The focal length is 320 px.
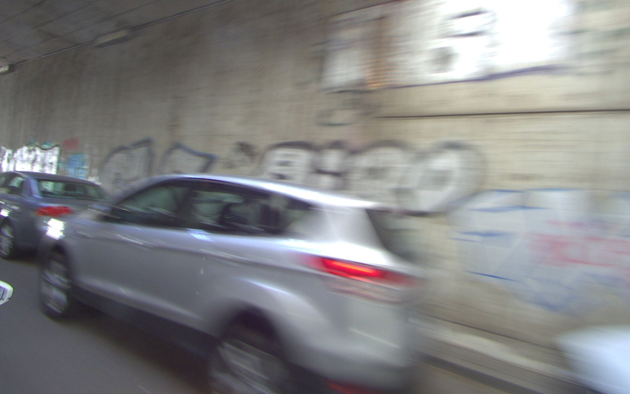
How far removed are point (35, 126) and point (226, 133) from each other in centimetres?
894

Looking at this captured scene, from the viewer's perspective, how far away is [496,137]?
376 centimetres

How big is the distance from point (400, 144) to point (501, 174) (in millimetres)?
1245

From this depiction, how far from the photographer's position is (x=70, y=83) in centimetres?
947

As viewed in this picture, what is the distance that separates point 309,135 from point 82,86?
7.91 m

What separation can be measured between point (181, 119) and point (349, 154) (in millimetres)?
3996

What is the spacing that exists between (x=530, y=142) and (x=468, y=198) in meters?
0.86

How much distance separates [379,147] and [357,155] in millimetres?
324

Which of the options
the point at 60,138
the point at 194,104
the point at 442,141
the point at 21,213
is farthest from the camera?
the point at 60,138

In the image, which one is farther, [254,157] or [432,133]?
[254,157]

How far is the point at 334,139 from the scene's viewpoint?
4830 mm

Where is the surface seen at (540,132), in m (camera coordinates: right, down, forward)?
(2.47, -0.78, 3.56)

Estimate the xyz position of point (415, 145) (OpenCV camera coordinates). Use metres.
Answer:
(1.29, -0.75, 4.22)

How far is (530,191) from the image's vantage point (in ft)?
11.7

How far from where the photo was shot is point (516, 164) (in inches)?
143

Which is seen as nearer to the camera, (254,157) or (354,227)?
(354,227)

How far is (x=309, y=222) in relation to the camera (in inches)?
81.1

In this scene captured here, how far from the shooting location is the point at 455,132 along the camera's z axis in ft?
13.0

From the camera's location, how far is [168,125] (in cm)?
692

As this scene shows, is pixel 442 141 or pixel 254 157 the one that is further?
pixel 254 157

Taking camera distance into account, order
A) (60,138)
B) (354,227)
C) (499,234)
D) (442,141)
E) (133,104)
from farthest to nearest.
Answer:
(60,138) → (133,104) → (442,141) → (499,234) → (354,227)

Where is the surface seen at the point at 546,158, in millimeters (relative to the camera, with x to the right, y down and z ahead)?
(2504, -501, 3527)

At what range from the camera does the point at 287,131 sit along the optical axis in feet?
17.4
